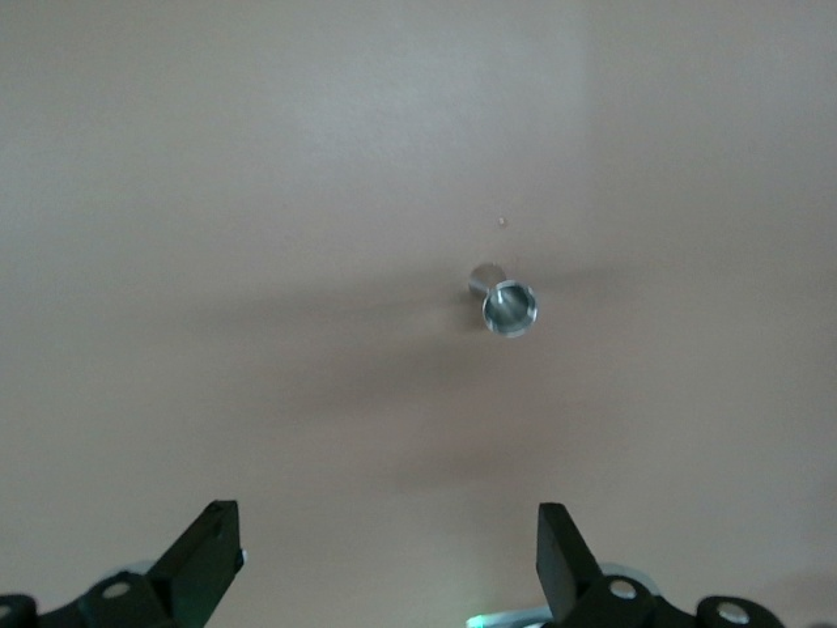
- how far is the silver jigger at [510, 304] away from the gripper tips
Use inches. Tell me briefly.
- The silver jigger at [510, 304] sits 12.0 in from the gripper's fingertips.
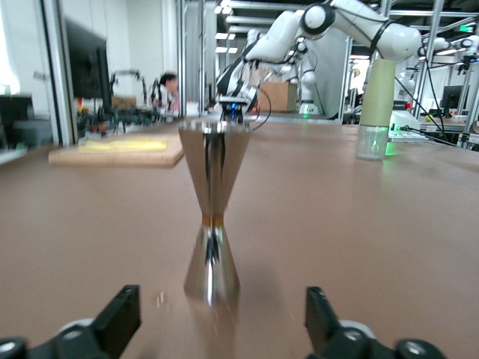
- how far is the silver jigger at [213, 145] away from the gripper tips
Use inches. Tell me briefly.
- The silver jigger at [213, 145] sits 3.3 in from the gripper's fingertips.
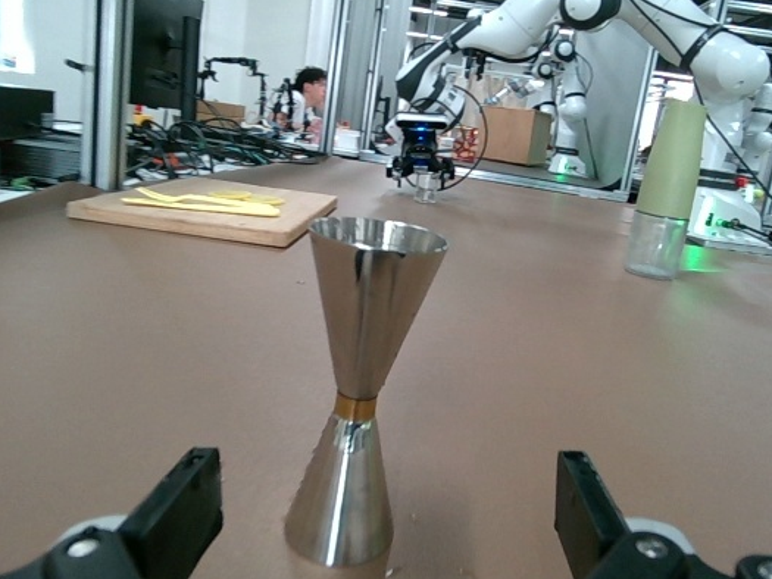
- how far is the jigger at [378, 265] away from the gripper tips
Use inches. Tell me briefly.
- The jigger at [378, 265] sits 2.3 in from the gripper's fingertips.
